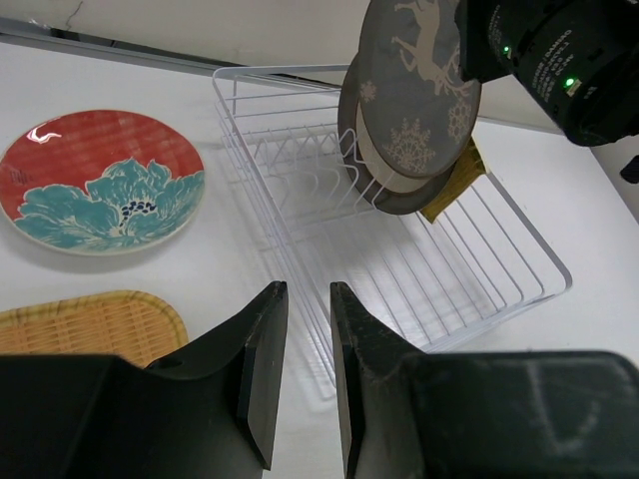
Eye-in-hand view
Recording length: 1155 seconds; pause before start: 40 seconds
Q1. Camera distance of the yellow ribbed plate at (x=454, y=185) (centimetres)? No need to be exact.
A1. About 48 cm

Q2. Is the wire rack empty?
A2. No, it holds several plates

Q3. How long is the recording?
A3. 1155 seconds

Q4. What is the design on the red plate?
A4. It has a large teal flower with a dark center.

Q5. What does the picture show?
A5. A robot gripper faces a white wire rack holding several plates, with a red floral plate and a yellow woven-look item on the white table to the left.

